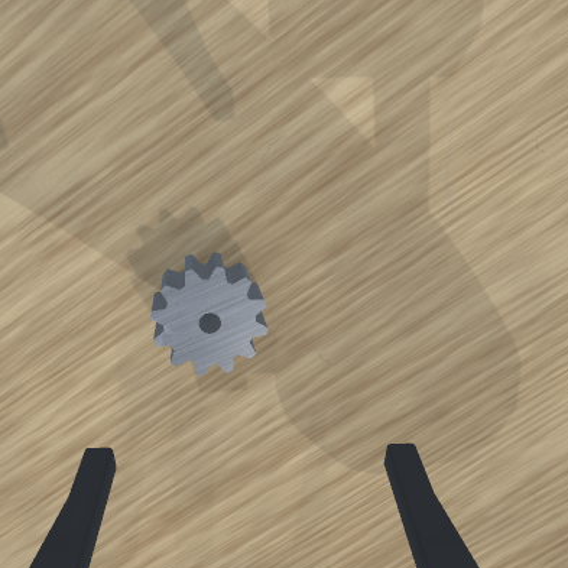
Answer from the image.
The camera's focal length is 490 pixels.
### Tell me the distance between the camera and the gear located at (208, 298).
~6.4 inches

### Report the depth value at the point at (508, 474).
~9.3 inches

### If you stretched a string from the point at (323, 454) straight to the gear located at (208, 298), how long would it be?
~3.8 inches

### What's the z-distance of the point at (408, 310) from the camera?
~7.8 inches

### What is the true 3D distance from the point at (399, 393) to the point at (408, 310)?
~1.5 inches

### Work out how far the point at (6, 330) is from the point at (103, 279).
~1.6 inches

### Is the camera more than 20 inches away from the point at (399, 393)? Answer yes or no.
No

